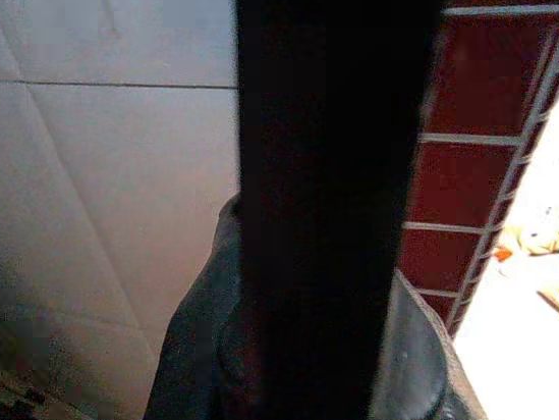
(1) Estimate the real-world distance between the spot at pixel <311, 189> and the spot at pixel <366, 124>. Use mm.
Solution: Just about 10 mm.
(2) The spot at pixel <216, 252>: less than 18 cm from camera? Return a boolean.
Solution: True
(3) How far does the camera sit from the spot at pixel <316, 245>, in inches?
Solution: Maybe 2.0 in.
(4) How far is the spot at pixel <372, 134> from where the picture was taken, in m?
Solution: Maybe 0.048 m.
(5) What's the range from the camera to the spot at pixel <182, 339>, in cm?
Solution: It's roughly 6.2 cm from the lens.
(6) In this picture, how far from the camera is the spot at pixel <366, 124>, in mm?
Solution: About 48 mm.
